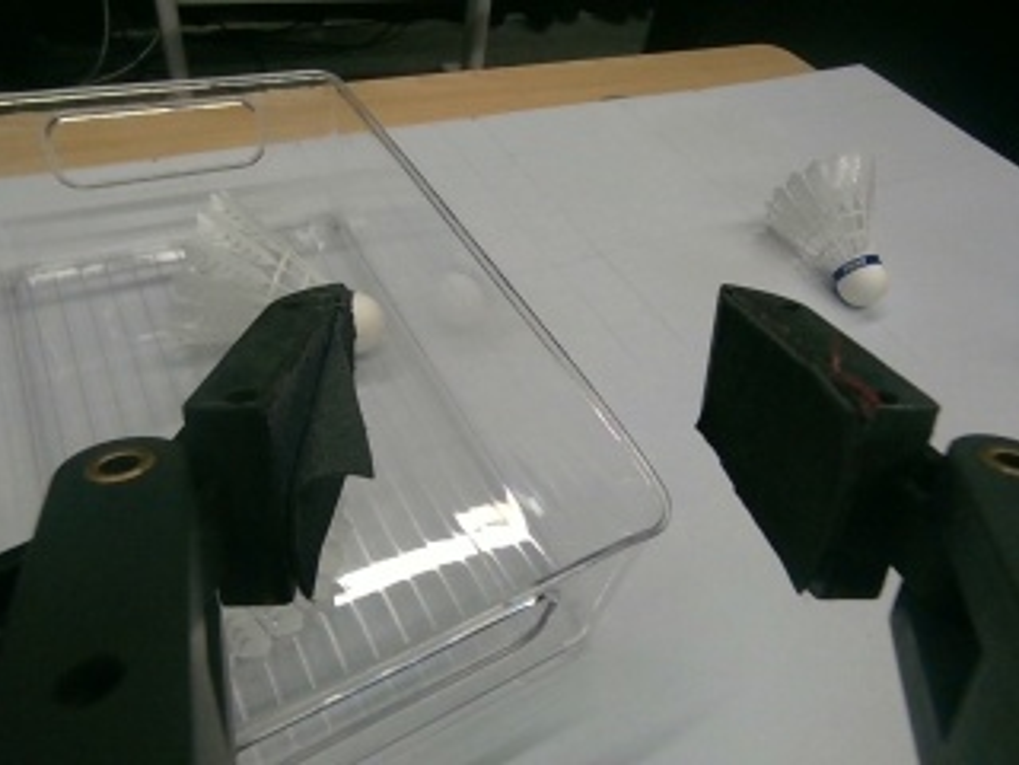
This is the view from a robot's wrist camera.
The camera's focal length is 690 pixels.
(1) To drag the white plastic shuttlecock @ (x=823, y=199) toward the middle of the image, which side of it do you hold, left or right?
Solution: left
(2) Cropping away the half of the image with the white plastic shuttlecock, which half would be kept, left or right?
Solution: left
